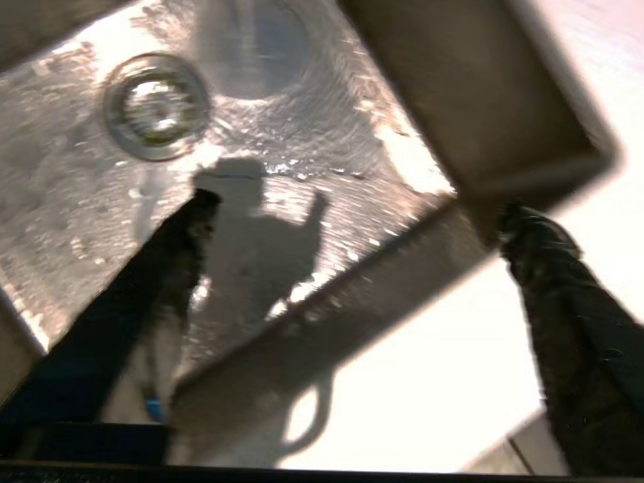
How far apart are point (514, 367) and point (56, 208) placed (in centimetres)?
46.4

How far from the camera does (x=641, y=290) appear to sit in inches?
11.91

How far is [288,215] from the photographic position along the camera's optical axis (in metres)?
0.50

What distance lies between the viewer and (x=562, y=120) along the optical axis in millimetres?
332

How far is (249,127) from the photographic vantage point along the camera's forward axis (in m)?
0.49

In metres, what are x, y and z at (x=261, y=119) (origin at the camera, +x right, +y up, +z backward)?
(-0.068, 0.138, -0.494)

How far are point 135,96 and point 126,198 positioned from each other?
112 millimetres

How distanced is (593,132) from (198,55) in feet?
1.29

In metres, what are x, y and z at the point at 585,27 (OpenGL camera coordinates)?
(0.179, 0.146, -0.302)

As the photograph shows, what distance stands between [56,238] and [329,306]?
30.6 cm

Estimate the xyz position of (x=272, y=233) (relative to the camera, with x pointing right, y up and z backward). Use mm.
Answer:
(-56, 8, -496)

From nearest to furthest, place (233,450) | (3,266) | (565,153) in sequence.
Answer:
(233,450) → (565,153) → (3,266)

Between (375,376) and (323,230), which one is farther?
(323,230)

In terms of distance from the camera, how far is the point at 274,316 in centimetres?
49.2

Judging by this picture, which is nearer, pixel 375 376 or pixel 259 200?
pixel 375 376

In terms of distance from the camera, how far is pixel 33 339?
1.494ft

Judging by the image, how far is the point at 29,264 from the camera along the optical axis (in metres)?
0.46

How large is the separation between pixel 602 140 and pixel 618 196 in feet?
0.14

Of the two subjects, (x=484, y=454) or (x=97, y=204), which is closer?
(x=484, y=454)

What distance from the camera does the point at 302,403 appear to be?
26.6cm

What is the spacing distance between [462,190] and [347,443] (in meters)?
0.33

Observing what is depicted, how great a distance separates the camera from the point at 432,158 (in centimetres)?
51.6

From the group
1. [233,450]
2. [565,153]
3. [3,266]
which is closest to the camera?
[233,450]
